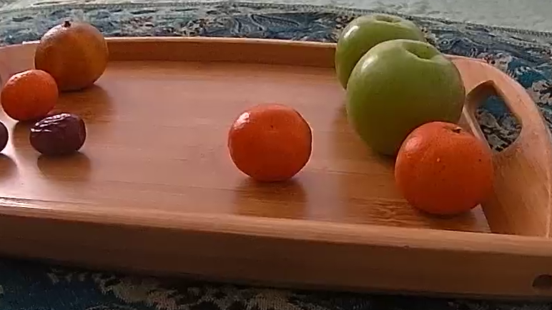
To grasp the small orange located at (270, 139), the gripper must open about 1.4 in.
